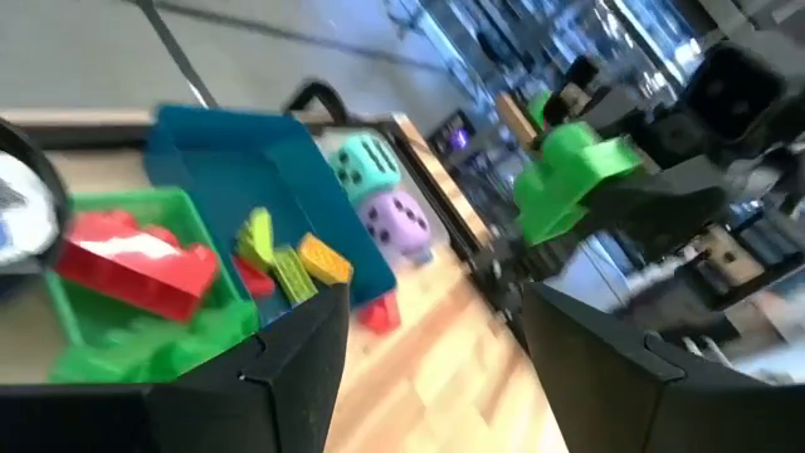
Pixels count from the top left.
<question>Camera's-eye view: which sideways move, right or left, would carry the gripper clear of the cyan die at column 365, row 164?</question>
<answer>right</answer>
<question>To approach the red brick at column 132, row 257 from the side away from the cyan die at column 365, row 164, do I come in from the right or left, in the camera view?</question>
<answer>left</answer>
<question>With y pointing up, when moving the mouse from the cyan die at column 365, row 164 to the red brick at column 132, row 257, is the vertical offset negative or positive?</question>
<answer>negative</answer>
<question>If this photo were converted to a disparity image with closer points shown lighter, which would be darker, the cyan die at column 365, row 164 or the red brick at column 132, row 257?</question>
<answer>the cyan die</answer>
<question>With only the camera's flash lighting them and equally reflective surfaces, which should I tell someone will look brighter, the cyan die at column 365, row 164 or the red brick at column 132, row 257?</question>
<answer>the red brick</answer>
